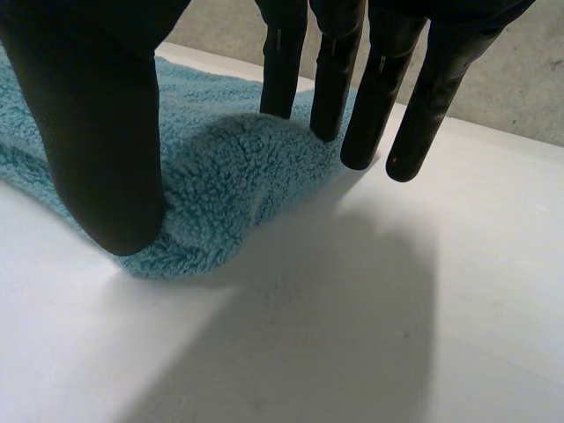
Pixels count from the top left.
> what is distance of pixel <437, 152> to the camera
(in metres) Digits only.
0.409
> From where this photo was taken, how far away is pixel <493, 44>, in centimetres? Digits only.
51.8
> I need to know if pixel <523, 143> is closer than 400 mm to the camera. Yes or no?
no
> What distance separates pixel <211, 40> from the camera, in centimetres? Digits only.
71.2
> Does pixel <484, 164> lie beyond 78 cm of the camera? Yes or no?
no
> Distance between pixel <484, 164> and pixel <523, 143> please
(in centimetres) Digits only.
16.2
